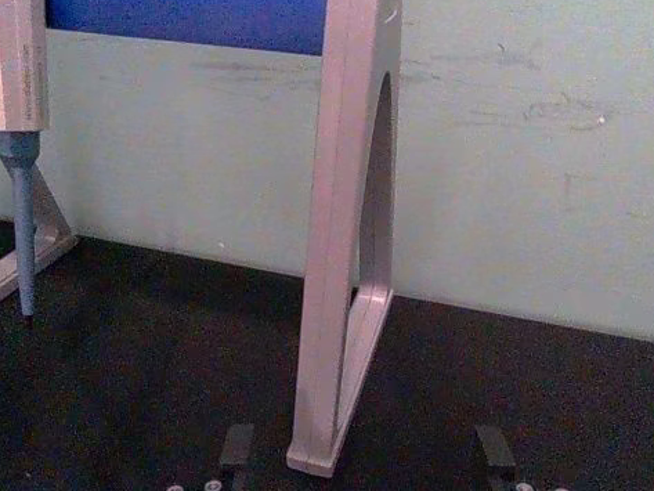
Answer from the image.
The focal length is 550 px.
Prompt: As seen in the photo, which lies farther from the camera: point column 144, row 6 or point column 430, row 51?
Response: point column 430, row 51

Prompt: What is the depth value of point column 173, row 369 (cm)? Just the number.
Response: 35.2

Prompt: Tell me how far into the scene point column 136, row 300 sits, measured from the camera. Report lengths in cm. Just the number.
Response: 41.2

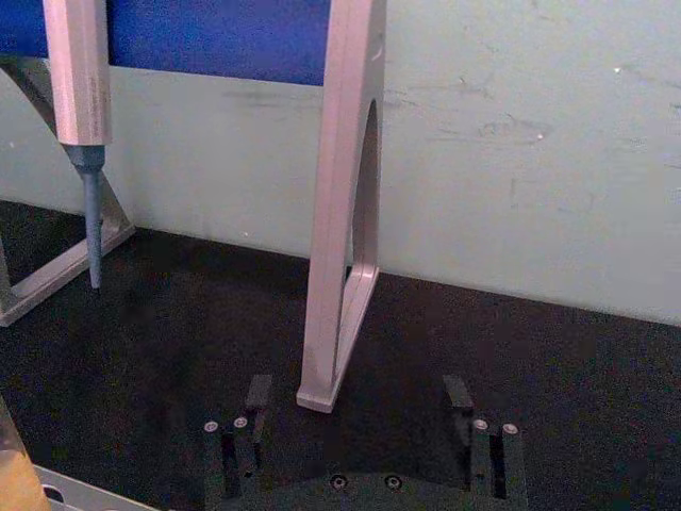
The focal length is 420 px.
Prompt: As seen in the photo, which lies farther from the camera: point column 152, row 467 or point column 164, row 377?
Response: point column 164, row 377

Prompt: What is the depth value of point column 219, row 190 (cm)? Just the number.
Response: 43.3

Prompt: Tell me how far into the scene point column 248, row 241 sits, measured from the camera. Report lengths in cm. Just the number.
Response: 46.0

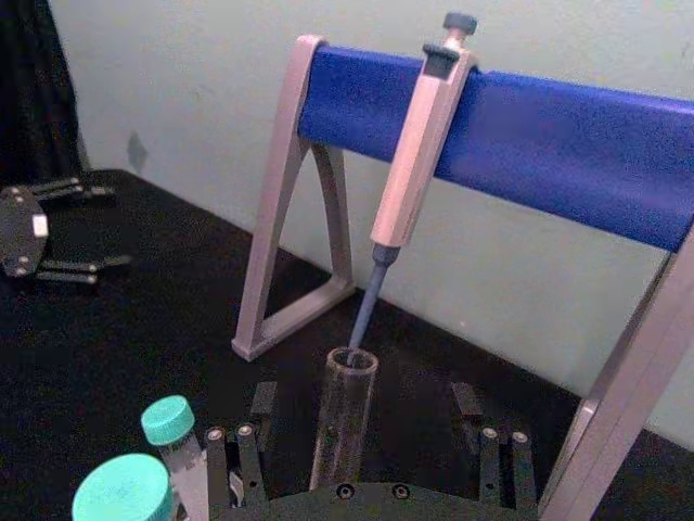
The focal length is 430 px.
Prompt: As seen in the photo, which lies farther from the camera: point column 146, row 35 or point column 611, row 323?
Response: point column 146, row 35

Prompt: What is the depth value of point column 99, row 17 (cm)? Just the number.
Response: 65.8

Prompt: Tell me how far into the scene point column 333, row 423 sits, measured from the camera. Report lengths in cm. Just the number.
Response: 15.1

